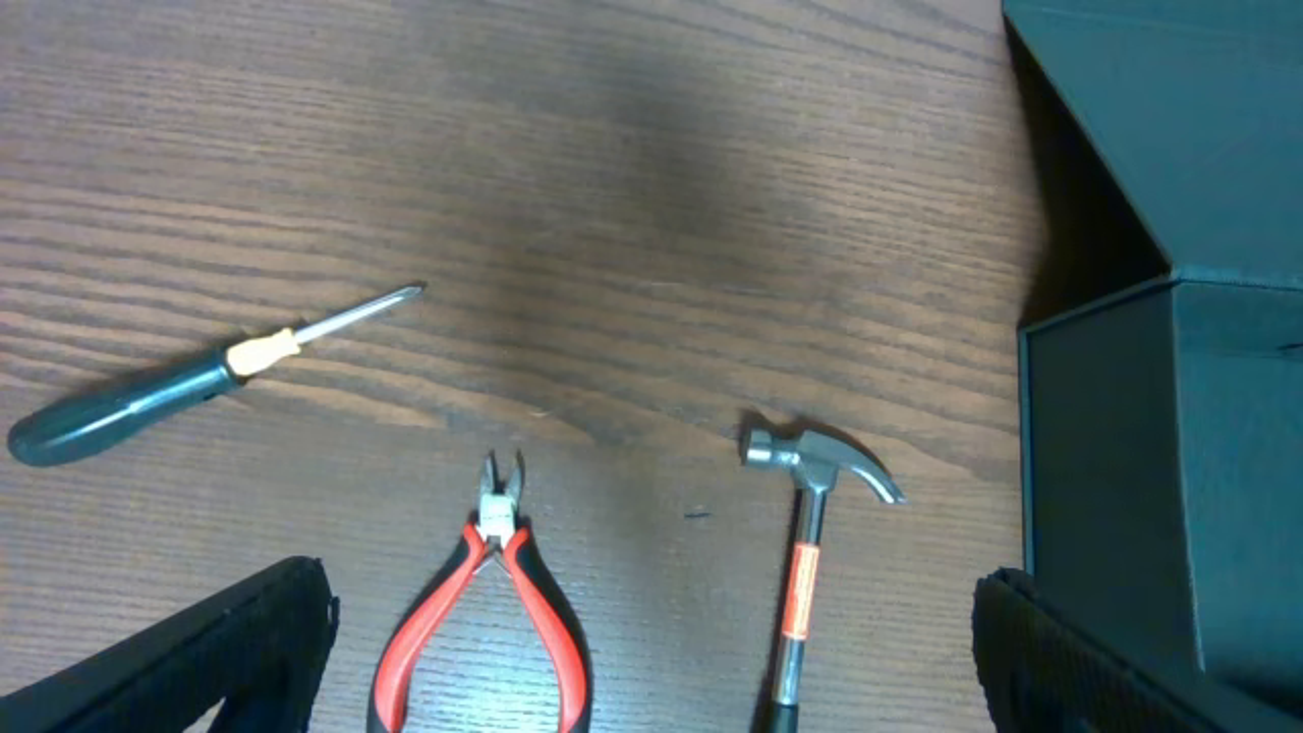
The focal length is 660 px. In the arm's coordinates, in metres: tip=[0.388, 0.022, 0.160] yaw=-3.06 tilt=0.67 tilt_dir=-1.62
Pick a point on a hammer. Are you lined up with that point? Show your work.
Hammer: pixel (817, 455)
Going straight down, the gripper lands at: (606, 541)
Gap right in the picture ≈ 0.083 m
Gap up in the picture ≈ 0.034 m
Picture right, in the arm's axes = (cos(yaw), sin(yaw)) = (cos(-3.06), sin(-3.06)) = (-0.997, -0.082)
Picture up, in the arm's axes = (-sin(yaw), cos(yaw)) = (0.082, -0.997)
Move = gap right × picture right + gap up × picture up = 0.083 × (-0.997, -0.082) + 0.034 × (0.082, -0.997) = (-0.080, -0.041) m
New position = tip + move = (0.388, 0.022) + (-0.080, -0.041) = (0.308, -0.019) m
Distance to move = √((-0.080)² + (-0.041)²) = 0.090 m
Lined up (within 0.02 m)? 0.090 ≥ 0.02, so no
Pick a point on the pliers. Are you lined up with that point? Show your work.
Pliers: pixel (495, 536)
Going straight down, the gripper lands at: (606, 541)
Gap right in the picture ≈ -0.043 m
Gap up in the picture ≈ 0.002 m
Picture right, in the arm's axes = (cos(yaw), sin(yaw)) = (cos(-3.06), sin(-3.06)) = (-0.997, -0.082)
Picture up, in the arm's axes = (-sin(yaw), cos(yaw)) = (0.082, -0.997)
Move = gap right × picture right + gap up × picture up = -0.043 × (-0.997, -0.082) + 0.002 × (0.082, -0.997) = (0.043, 0.002) m
New position = tip + move = (0.388, 0.022) + (0.043, 0.002) = (0.431, 0.024) m
Distance to move = √(0.043² + 0.002²) = 0.043 m
Lined up (within 0.02 m)? 0.043 ≥ 0.02, so no
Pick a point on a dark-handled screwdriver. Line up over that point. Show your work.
Dark-handled screwdriver: pixel (96, 418)
Going straight down, the gripper lands at: (606, 541)
Gap right in the picture ≈ -0.184 m
Gap up in the picture ≈ 0.041 m
Picture right, in the arm's axes = (cos(yaw), sin(yaw)) = (cos(-3.06), sin(-3.06)) = (-0.997, -0.082)
Picture up, in the arm's axes = (-sin(yaw), cos(yaw)) = (0.082, -0.997)
Move = gap right × picture right + gap up × picture up = -0.184 × (-0.997, -0.082) + 0.041 × (0.082, -0.997) = (0.187, -0.026) m
New position = tip + move = (0.388, 0.022) + (0.187, -0.026) = (0.575, -0.004) m
Distance to move = √(0.187² + (-0.026)²) = 0.189 m
Already lined up (within 0.02 m)? 0.189 ≥ 0.02, so no
